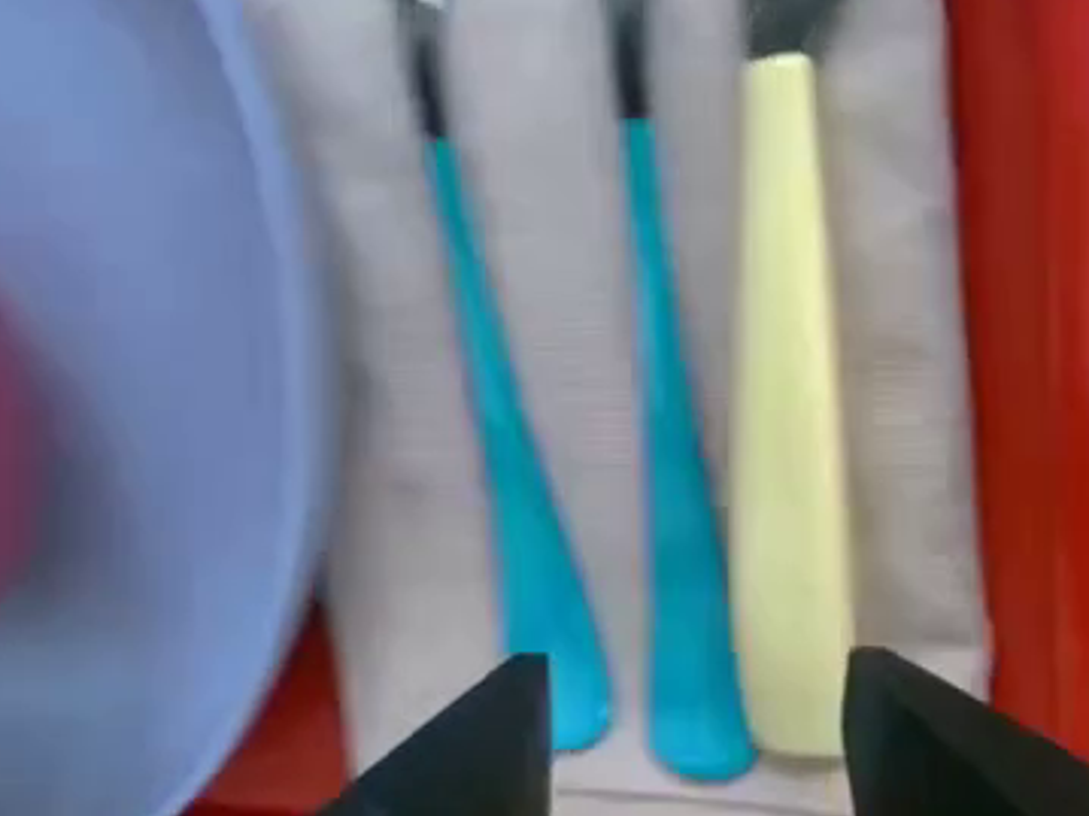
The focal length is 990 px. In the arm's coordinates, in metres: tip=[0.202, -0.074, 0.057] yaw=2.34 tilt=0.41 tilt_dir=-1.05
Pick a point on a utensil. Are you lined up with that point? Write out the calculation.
Utensil: at (787, 432)
Where the gripper would land: (805, 555)
Error right in the image ≈ -0.004 m
Error up in the image ≈ 0.020 m
Image right, in the arm's axes = (cos(yaw), sin(yaw)) = (cos(2.34), sin(2.34)) = (-0.696, 0.718)
Image up, in the arm's axes = (-sin(yaw), cos(yaw)) = (-0.718, -0.696)
Move = error right × image right + error up × image up = -0.004 × (-0.696, 0.718) + 0.020 × (-0.718, -0.696) = (-0.012, -0.017) m
Goal = tip + move = (0.202, -0.074) + (-0.012, -0.017) = (0.190, -0.091) m
Length of the move = √((-0.012)² + (-0.017)²) = 0.021 m
Lined up (within 0.02 m)? 0.021 ≥ 0.02, so no
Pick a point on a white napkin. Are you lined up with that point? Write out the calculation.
White napkin: at (532, 107)
Where the gripper would land: (805, 555)
Error right in the image ≈ -0.049 m
Error up in the image ≈ 0.071 m
Image right, in the arm's axes = (cos(yaw), sin(yaw)) = (cos(2.34), sin(2.34)) = (-0.696, 0.718)
Image up, in the arm's axes = (-sin(yaw), cos(yaw)) = (-0.718, -0.696)
Move = error right × image right + error up × image up = -0.049 × (-0.696, 0.718) + 0.071 × (-0.718, -0.696) = (-0.017, -0.085) m
Goal = tip + move = (0.202, -0.074) + (-0.017, -0.085) = (0.185, -0.159) m
Length of the move = √((-0.017)² + (-0.085)²) = 0.087 m
Lined up (within 0.02 m)? 0.087 ≥ 0.02, so no
